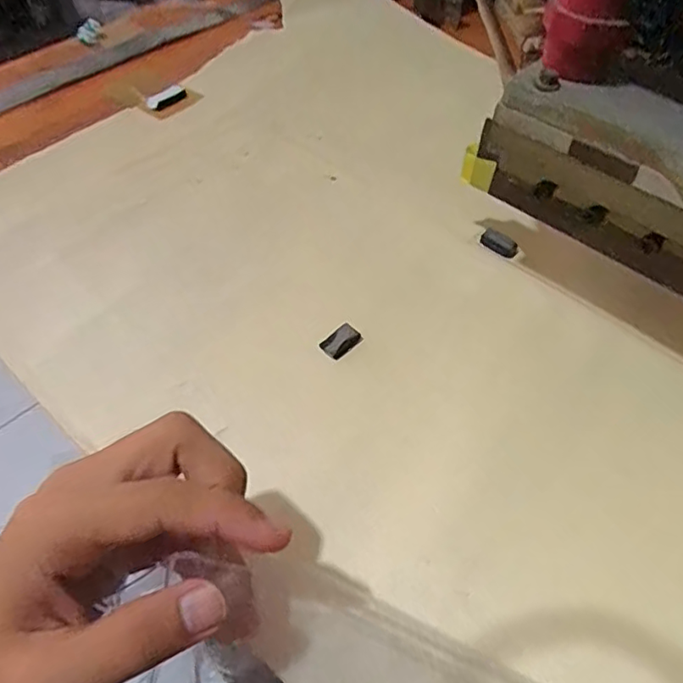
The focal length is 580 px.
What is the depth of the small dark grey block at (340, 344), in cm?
34.1
